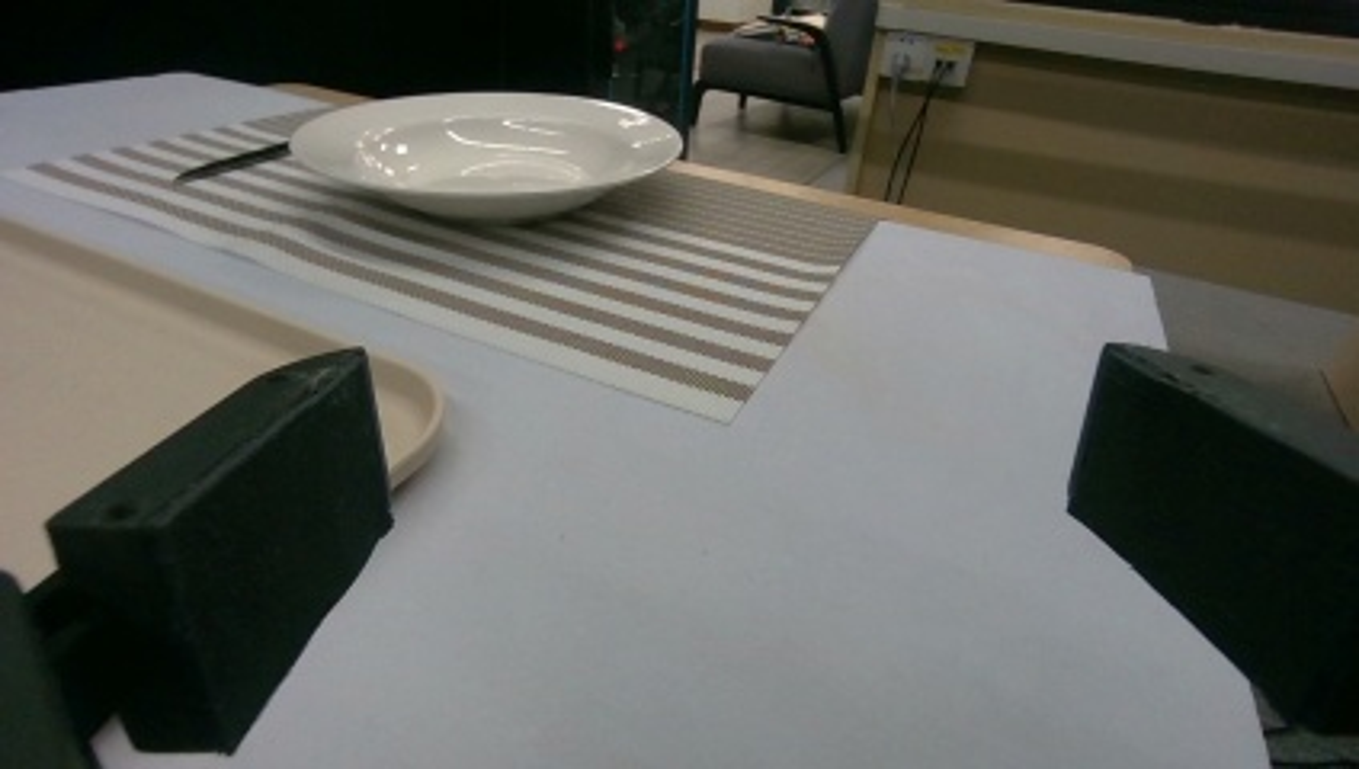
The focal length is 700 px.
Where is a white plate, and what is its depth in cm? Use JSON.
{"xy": [472, 155], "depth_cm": 45.0}
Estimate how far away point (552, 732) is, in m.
0.145
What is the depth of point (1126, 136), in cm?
135.6
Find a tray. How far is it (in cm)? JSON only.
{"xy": [129, 347], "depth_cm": 25.0}
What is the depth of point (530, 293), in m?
0.313
